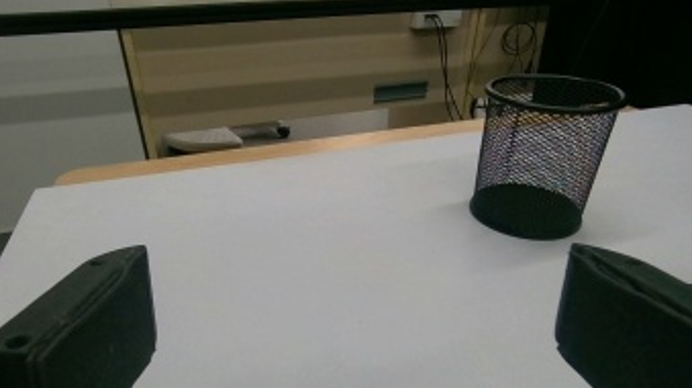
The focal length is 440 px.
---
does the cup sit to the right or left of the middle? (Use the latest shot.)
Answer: Right
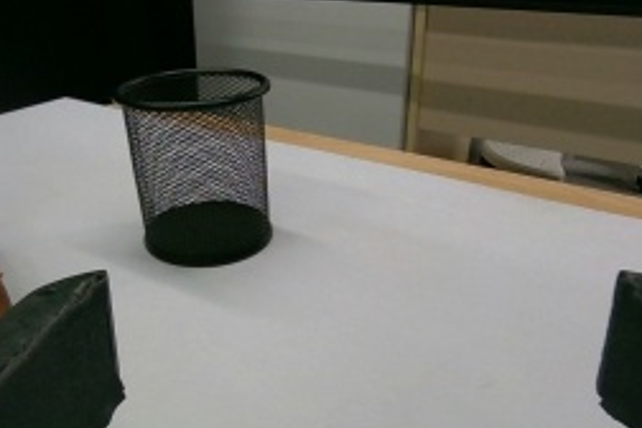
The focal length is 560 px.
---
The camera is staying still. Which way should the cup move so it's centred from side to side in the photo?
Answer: Right
